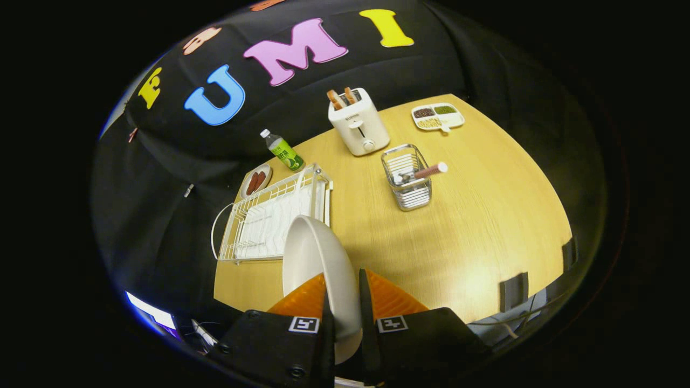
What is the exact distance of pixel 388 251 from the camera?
0.32m

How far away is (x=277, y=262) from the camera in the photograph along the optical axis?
1.384ft

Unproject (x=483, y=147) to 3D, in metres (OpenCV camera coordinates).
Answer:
(0.343, -0.158, 0.334)

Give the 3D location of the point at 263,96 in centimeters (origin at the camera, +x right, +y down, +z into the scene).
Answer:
(-35.3, -49.6, 54.0)

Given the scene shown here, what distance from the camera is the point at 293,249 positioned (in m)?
0.24

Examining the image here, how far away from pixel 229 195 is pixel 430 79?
1422mm

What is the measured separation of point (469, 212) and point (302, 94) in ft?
2.40

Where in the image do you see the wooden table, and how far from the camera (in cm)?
(474, 226), 26.4 cm

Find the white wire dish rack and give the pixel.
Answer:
[270, 218]

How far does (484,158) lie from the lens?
0.32 m

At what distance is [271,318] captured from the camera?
6.1cm

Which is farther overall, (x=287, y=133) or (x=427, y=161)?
(x=287, y=133)

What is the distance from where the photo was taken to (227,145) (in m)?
0.71

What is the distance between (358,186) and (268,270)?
14.33 inches

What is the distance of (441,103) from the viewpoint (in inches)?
17.85

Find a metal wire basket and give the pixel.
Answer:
(406, 187)

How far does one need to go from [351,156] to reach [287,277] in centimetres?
42.8

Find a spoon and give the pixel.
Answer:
(426, 172)

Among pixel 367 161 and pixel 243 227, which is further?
pixel 243 227

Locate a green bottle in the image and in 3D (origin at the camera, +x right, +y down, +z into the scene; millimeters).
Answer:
(283, 151), at (-212, -185, 520)

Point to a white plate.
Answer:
[312, 253]

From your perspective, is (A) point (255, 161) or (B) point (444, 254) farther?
(A) point (255, 161)

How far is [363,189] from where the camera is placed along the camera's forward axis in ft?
1.42
